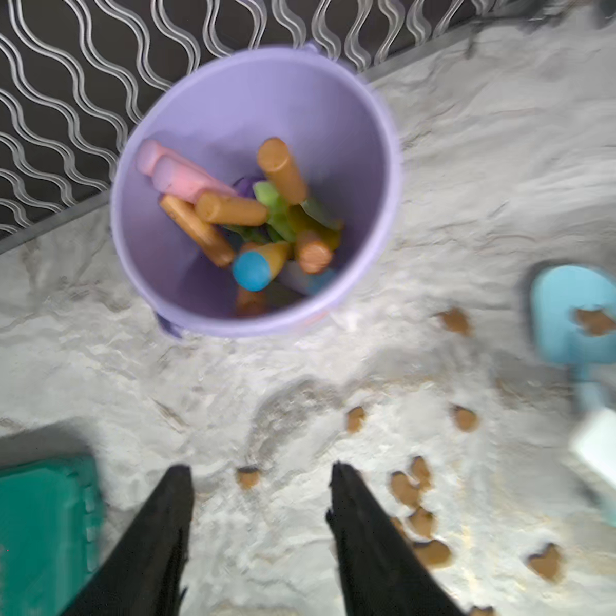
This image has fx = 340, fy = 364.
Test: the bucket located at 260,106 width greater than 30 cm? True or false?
False.
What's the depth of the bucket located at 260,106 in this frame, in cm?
29.5 cm.
